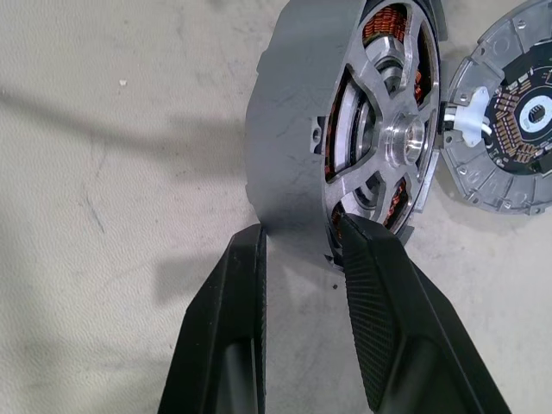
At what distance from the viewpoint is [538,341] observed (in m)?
0.191

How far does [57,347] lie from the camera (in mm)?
97

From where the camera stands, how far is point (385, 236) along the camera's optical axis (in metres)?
0.081

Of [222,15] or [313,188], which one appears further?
[222,15]

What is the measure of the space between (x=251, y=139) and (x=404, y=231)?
0.088m

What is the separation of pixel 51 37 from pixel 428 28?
0.124m

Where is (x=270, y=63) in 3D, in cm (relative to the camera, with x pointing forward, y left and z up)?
(8.8, 0.0, 3.7)

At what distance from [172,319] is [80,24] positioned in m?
0.095

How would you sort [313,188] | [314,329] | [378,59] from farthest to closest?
[314,329] → [378,59] → [313,188]

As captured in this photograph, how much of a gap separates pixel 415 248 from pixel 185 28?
0.445 feet

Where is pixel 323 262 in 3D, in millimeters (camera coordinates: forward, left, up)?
(100, -15, -16)

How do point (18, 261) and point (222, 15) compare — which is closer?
point (18, 261)

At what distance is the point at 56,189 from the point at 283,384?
3.89 inches

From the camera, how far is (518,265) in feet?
0.632

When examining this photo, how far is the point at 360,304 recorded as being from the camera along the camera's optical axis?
0.078 meters

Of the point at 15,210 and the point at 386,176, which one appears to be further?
the point at 386,176

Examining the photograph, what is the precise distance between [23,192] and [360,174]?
0.098 m

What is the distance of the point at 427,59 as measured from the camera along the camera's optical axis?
0.421ft

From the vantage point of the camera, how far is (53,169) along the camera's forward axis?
9.8 centimetres

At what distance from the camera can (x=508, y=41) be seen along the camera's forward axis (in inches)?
5.34

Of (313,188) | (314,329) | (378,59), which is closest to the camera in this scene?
(313,188)

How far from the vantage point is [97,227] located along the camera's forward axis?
10.2 cm

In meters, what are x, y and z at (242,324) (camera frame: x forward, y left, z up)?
(0.063, 0.005, -0.022)
